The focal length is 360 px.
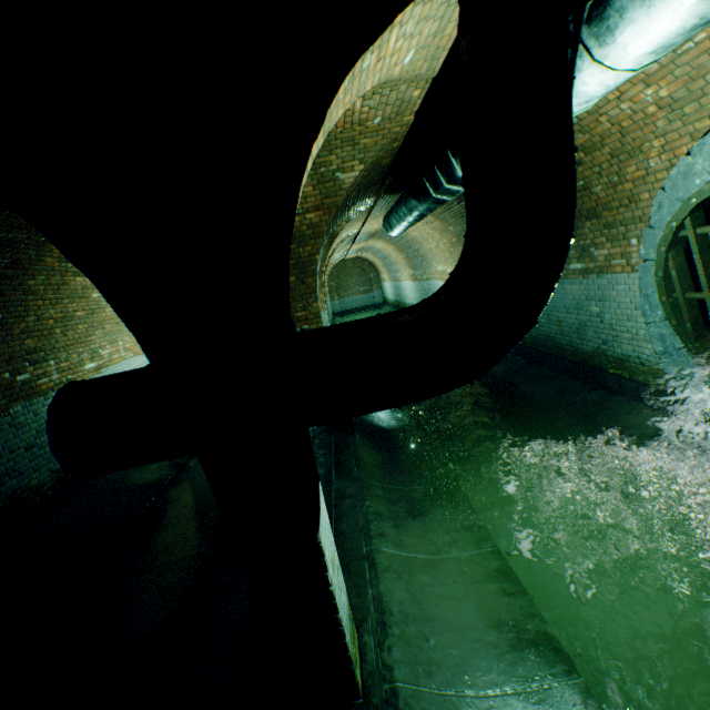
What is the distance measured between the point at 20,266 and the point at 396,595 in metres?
6.84

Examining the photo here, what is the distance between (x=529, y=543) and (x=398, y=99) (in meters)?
4.98

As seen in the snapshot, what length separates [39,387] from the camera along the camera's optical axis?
6168 mm

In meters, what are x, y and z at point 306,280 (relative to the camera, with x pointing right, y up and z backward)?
(-0.86, 1.33, -6.33)

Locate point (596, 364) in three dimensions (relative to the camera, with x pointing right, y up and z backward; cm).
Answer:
(423, -17, -623)

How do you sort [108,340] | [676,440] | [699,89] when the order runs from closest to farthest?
[699,89]
[676,440]
[108,340]

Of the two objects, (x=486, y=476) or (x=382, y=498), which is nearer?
(x=382, y=498)

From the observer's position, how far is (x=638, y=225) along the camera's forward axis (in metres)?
4.71

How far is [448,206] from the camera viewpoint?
9.12 m

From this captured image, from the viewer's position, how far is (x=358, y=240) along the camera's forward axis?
16.2m

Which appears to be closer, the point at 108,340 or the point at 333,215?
the point at 333,215

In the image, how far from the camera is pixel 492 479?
499 centimetres

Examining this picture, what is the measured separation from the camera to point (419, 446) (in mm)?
6055

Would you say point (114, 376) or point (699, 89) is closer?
point (114, 376)

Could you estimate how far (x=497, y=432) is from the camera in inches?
246

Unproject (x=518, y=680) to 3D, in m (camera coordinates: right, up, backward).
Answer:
(1.16, -2.30, -2.51)

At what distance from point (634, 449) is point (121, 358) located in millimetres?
10170

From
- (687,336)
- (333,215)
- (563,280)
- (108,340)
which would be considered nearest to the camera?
(687,336)

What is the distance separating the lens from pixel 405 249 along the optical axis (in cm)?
1662

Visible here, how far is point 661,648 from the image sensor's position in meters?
2.64

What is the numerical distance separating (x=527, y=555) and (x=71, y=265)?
8.27 metres

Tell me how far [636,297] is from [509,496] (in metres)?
3.36

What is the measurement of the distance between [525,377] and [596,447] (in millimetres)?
2863
